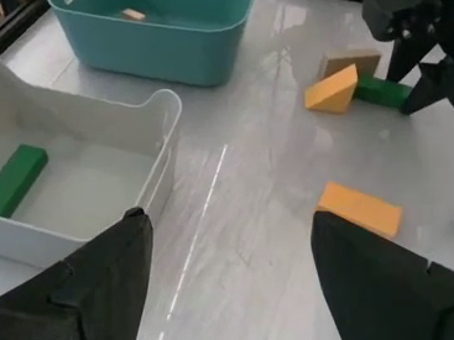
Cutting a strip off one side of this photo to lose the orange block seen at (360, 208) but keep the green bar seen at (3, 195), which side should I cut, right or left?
right
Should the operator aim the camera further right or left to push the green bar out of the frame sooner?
right
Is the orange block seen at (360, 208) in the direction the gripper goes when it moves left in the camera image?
no
